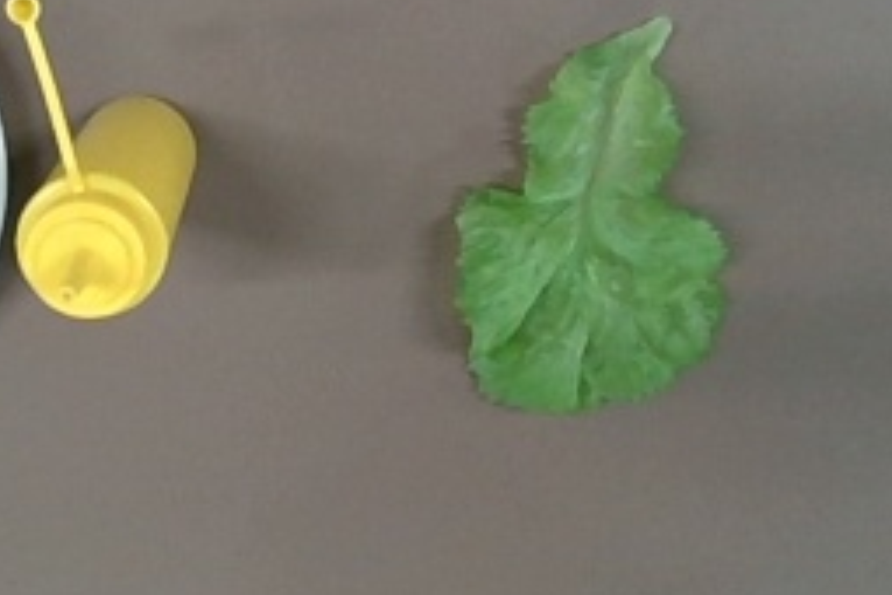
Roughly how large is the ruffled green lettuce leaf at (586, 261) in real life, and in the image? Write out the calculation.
Physical span ≈ 13.9 cm
Endpoints: (542, 92), (623, 400)
Span in the image = √((623 − 542)² + (400 − 92)²) = 318 px
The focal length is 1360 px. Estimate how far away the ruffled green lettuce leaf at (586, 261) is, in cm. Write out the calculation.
Depth = focal length × physical span ÷ span in the image = 1360 × 13.9 ÷ 318 = 59.4 cm
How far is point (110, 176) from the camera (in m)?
0.420
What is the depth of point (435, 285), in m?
0.578
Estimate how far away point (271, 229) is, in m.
0.570
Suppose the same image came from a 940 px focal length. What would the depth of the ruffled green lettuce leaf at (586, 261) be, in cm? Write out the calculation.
Depth = focal length × physical span ÷ span in the image = 940 × 13.9 ÷ 318 = 41.1 cm
